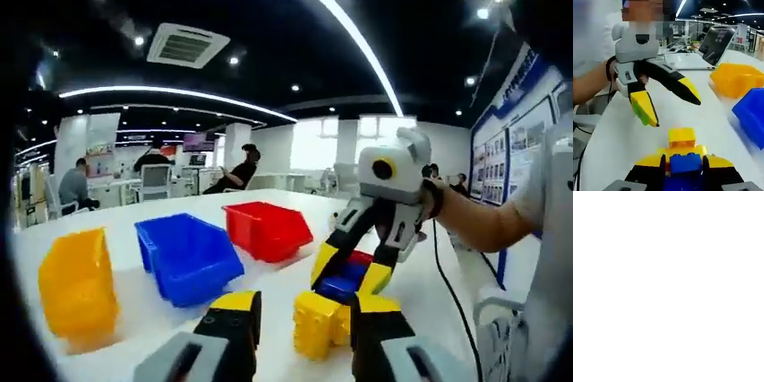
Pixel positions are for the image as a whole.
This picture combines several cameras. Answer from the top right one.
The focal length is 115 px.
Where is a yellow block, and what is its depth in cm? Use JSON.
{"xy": [682, 140], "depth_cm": 12.5}
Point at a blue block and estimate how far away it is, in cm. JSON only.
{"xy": [684, 185], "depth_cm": 8.1}
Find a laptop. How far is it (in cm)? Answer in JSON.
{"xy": [716, 43], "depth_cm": 55.6}
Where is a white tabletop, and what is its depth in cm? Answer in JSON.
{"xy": [687, 117], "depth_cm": 25.3}
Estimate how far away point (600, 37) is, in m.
0.342
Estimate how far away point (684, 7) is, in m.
4.012
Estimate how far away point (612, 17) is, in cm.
33.9
